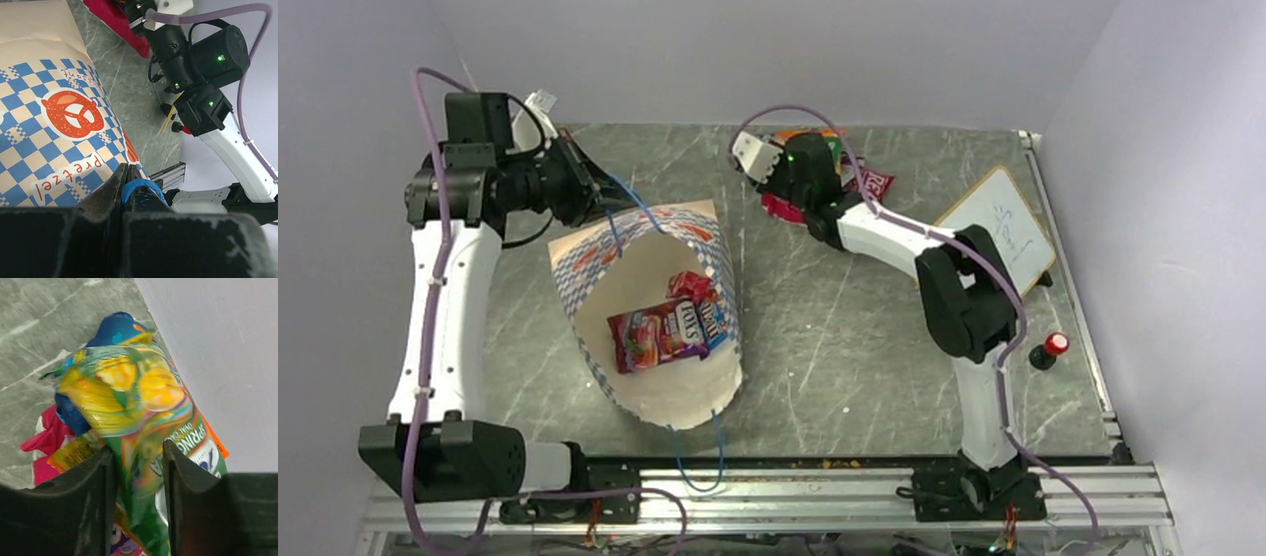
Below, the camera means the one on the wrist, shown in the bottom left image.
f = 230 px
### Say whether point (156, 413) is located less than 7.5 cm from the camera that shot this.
No

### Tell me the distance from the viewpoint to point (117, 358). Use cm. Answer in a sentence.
From the lens, point (117, 358) is about 14.7 cm away.

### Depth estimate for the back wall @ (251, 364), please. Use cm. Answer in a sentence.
The depth of the back wall @ (251, 364) is 30.8 cm.

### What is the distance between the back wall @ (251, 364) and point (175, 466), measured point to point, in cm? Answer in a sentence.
The distance separating the back wall @ (251, 364) and point (175, 466) is roughly 27.2 cm.

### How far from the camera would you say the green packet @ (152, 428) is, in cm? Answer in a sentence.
From where the picture was taken, the green packet @ (152, 428) is about 13.8 cm away.

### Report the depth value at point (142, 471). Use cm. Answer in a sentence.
The distance from the camera to point (142, 471) is 13.2 cm.

